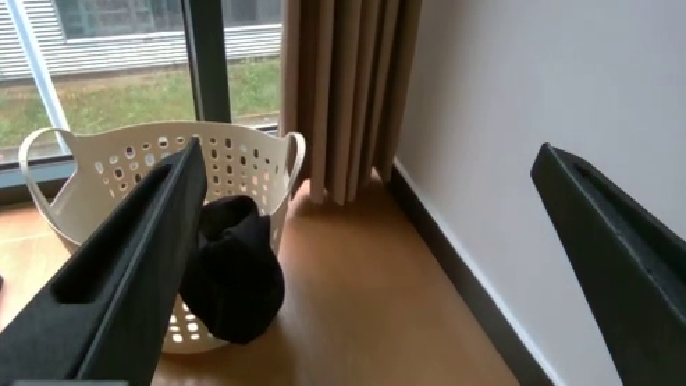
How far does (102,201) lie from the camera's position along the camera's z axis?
85.3 cm

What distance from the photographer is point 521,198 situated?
2.648ft

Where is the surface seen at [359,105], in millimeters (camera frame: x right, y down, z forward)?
(37, -193, 989)

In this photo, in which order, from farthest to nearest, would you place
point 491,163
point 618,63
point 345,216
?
point 345,216 > point 491,163 > point 618,63

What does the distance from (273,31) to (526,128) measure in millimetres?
659

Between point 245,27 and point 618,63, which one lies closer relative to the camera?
point 618,63

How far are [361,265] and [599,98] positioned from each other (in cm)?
63.6

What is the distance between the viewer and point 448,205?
3.378 ft

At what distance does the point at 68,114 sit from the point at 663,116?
4.179 feet

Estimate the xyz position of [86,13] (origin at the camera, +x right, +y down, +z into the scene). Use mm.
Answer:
(-582, -408, 997)

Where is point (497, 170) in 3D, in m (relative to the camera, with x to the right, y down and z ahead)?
(0.289, -0.042, 0.845)

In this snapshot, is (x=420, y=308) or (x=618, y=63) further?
(x=420, y=308)

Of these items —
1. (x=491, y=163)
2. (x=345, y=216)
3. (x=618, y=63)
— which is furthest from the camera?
(x=345, y=216)

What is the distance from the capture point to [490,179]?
0.87 meters

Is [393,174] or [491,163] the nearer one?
[491,163]

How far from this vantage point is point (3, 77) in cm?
103.7

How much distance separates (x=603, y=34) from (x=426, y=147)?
0.50 metres

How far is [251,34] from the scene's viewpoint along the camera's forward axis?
108.2cm

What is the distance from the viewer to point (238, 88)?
118.0 cm

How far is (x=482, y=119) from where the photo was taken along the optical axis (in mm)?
853

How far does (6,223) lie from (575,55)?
1.25 m

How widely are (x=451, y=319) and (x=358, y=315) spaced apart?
0.21m

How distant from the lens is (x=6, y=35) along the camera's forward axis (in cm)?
97.6
